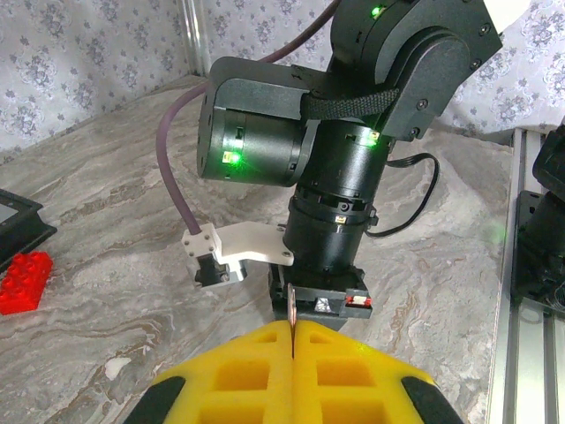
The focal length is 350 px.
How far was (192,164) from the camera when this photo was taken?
0.54 metres

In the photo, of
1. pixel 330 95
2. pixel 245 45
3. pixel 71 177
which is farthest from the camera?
pixel 245 45

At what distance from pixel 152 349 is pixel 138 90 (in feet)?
2.08

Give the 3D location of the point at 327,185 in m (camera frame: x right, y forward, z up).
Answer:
(0.026, 0.221, 0.017)

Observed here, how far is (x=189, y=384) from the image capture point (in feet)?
0.20

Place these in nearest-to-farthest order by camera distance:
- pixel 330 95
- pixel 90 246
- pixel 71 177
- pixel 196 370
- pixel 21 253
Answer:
pixel 196 370 → pixel 330 95 → pixel 21 253 → pixel 90 246 → pixel 71 177

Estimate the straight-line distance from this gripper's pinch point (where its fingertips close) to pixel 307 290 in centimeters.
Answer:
13.3

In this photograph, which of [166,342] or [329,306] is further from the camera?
[166,342]

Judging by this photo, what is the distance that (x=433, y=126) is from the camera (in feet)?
2.31

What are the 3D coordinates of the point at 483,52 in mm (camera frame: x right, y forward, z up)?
(104, 181, 84)

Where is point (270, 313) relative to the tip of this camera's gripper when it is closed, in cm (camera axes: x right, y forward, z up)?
(-1.7, 25.0, -6.4)

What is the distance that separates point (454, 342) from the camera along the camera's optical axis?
31.9 cm

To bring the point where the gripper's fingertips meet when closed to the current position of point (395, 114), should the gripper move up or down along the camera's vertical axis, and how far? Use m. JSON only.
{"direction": "up", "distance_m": 0.086}

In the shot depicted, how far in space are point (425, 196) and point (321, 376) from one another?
44.8cm

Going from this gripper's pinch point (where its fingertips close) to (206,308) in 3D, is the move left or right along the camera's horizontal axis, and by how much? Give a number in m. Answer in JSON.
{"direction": "left", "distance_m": 0.082}

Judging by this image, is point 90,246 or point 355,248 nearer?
point 355,248

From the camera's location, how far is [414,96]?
176 mm

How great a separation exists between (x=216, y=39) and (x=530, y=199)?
74.1cm

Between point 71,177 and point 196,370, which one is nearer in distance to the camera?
point 196,370

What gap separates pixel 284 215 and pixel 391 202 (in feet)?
0.48

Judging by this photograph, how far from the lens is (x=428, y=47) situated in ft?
0.53

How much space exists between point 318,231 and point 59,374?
0.26 m

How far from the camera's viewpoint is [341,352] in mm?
73

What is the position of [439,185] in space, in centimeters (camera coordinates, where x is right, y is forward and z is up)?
(22.0, 49.8, 3.8)

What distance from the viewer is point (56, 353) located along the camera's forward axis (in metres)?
0.31

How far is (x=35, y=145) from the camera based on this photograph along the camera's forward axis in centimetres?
59.9

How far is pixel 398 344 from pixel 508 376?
9.3 centimetres
